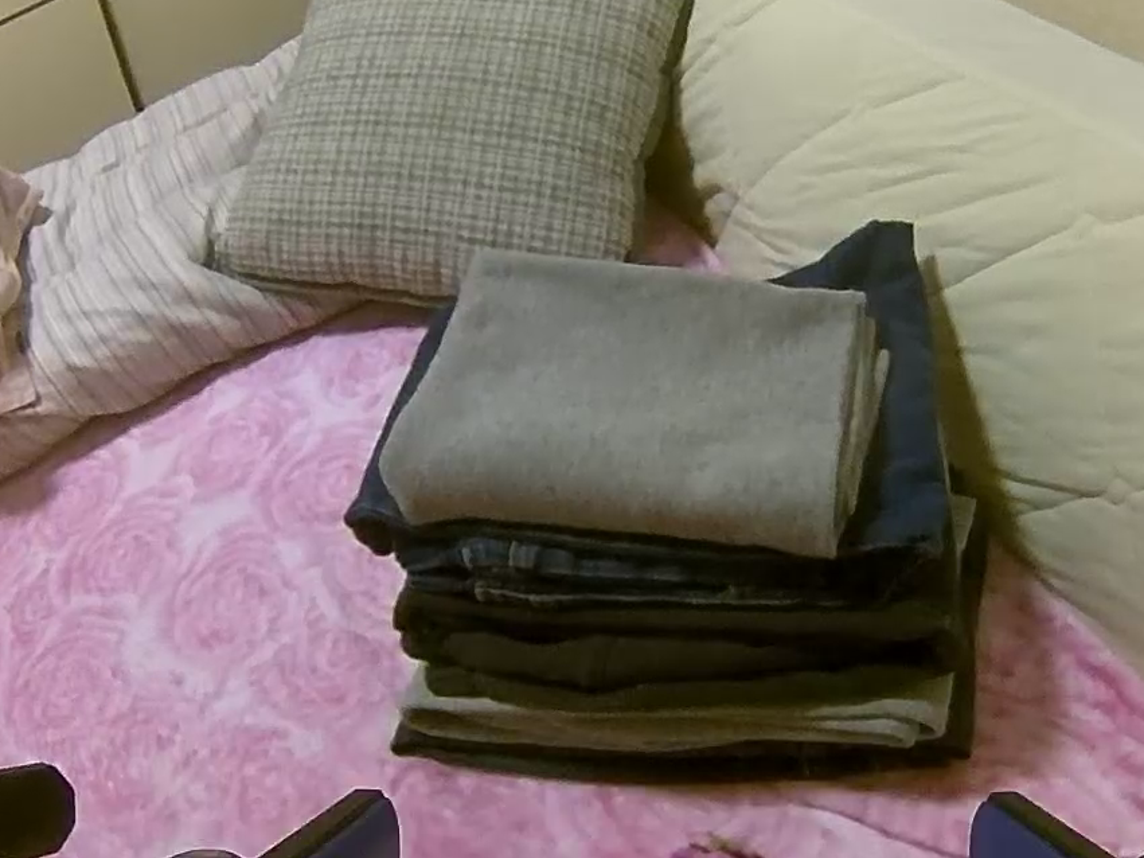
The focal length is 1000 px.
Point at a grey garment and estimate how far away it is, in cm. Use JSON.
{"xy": [588, 396], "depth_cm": 47.5}
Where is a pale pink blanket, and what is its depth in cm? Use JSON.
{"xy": [161, 613], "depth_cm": 68.9}
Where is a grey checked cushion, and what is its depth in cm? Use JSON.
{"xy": [468, 98], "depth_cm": 79.9}
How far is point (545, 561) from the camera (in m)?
0.46
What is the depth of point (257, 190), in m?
0.82
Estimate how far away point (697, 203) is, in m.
0.91
